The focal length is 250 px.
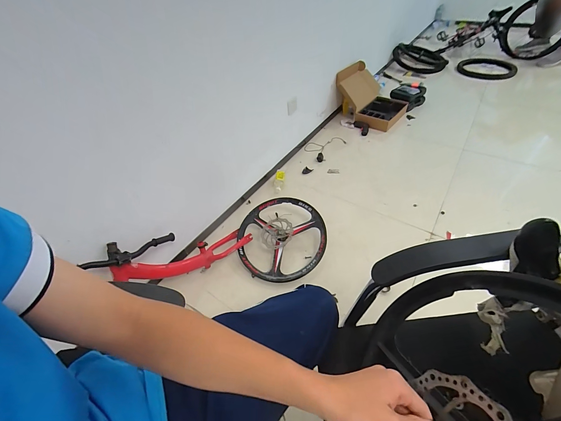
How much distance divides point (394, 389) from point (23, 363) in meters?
0.337

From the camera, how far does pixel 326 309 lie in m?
0.485

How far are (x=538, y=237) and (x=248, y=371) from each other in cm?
42.4

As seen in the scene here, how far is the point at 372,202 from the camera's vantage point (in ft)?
4.531

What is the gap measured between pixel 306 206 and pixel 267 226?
20.9 cm

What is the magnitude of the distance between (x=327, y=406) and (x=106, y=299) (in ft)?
0.845

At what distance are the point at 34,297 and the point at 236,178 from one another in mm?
1224

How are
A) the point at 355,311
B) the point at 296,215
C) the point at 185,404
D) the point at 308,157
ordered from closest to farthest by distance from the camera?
the point at 185,404, the point at 355,311, the point at 296,215, the point at 308,157

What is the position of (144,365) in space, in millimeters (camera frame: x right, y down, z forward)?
(-155, 177, 290)

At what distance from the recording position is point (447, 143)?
5.409 feet

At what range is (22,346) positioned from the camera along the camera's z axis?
20.1 cm

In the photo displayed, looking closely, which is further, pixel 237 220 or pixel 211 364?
pixel 237 220

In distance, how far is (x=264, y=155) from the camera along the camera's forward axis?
1.636 metres

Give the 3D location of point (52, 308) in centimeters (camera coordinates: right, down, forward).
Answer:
(-21.2, 9.2, 23.7)

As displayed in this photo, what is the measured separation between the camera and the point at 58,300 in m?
0.239

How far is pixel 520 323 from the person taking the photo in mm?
490

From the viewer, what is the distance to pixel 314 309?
48.0 cm

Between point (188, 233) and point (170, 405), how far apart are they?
2.955 ft

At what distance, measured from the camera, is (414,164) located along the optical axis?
1.615 metres

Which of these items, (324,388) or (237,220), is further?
(237,220)

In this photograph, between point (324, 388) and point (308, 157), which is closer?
point (324, 388)

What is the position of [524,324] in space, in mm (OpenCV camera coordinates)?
(468, 219, 487)

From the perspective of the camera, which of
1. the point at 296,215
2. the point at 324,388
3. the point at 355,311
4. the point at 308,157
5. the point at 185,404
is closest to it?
the point at 324,388
